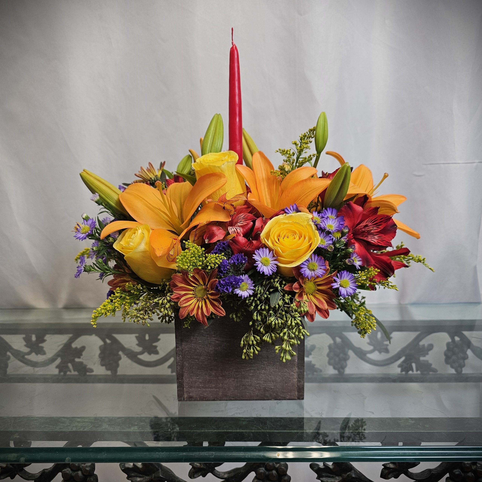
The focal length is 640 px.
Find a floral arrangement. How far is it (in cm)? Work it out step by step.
Location: (245, 240)
Edges: (76, 237), (418, 235)
Apparent size = √((418 − 76)² + (237 − 235)²) = 342 px
Physical size ≈ 32.9 cm
Distance = focal length × physical size / apparent size = 640 × 32.9 / 342 = 61.6 cm
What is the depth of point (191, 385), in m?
0.664
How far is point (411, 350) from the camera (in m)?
0.859
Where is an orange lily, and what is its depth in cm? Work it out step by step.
Location: (171, 205)
Edges: (103, 228), (225, 183)
Apparent size = √((225 − 103)² + (228 − 183)²) = 130 px
Physical size ≈ 12.7 cm
Distance = focal length × physical size / apparent size = 640 × 12.7 / 130 = 62.5 cm
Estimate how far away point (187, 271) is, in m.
0.604
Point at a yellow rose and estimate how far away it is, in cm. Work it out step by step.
Location: (291, 239)
Edges: (284, 275), (296, 212)
Apparent size = √((296 − 284)² + (275 − 212)²) = 64 px
Physical size ≈ 5.9 cm
Distance = focal length × physical size / apparent size = 640 × 5.9 / 64 = 59.0 cm
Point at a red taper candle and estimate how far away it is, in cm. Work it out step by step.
Location: (235, 103)
Edges: (231, 28), (238, 163)
Apparent size = √((238 − 231)² + (163 − 28)²) = 135 px
Physical size ≈ 14.1 cm
Distance = focal length × physical size / apparent size = 640 × 14.1 / 135 = 66.8 cm
